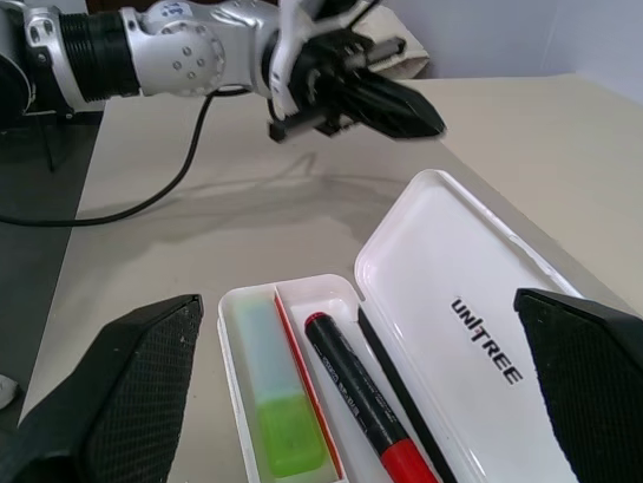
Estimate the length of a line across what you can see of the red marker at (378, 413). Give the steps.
True size ≈ 1.7 cm
Edge pixels: (360, 425), (389, 407)
Size in the image = √((389 - 360)² + (425 - 407)²) = 34 px
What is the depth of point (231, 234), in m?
0.369
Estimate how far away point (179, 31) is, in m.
0.301
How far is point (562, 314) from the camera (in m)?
0.085
